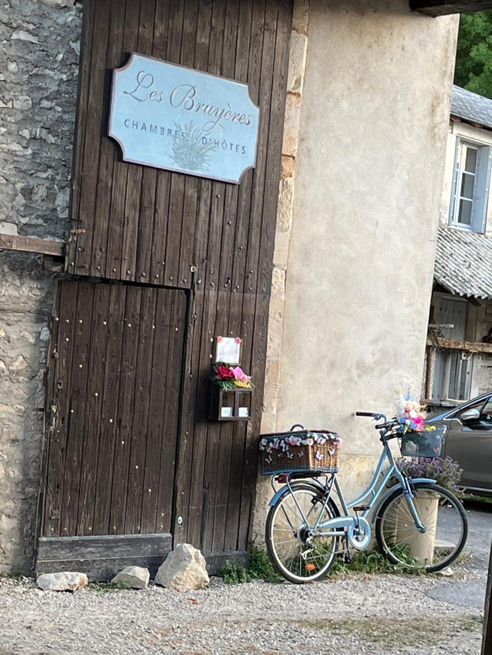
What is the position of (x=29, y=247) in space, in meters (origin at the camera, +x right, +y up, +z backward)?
(-1.34, 0.50, -5.82)

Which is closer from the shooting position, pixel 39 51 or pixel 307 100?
pixel 39 51

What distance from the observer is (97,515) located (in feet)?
20.5

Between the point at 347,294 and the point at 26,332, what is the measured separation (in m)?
2.71

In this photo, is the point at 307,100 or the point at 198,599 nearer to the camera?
the point at 198,599

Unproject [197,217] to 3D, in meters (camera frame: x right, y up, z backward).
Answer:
(-0.34, 0.77, -6.59)

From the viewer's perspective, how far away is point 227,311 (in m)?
6.79

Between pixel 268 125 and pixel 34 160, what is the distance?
1784 millimetres

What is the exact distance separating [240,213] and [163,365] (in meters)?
1.25

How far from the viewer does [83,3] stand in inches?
238

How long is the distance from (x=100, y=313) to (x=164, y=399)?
0.76m

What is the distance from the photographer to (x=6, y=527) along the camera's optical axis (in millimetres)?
5977

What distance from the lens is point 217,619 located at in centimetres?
555

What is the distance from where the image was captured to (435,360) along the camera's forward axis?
16719 mm

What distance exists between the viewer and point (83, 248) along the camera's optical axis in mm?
6066

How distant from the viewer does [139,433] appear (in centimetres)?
642

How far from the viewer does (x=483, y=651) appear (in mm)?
2537

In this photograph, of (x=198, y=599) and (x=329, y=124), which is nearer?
(x=198, y=599)

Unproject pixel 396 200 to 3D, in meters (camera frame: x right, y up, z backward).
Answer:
(1.25, 1.05, -7.79)

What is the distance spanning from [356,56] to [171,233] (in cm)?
228

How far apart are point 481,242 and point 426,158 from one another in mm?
10468
